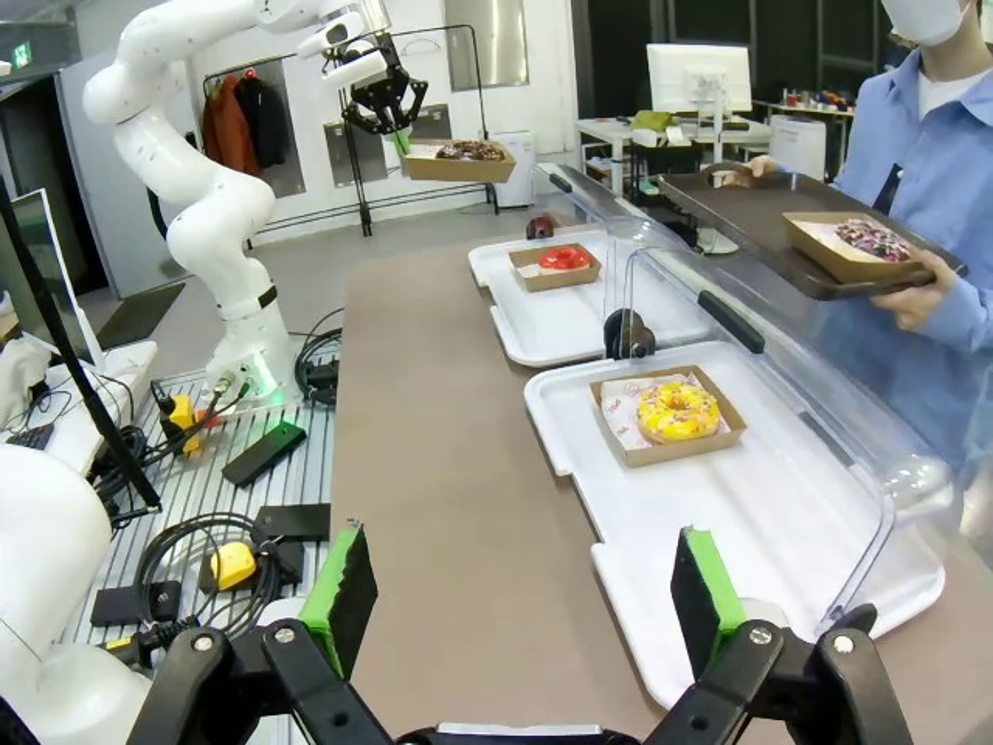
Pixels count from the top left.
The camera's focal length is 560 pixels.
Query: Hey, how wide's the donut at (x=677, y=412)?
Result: ~9.1 cm
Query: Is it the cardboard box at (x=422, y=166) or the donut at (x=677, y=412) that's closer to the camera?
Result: The donut
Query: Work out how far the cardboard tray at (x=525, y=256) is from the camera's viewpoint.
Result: ~104.3 cm
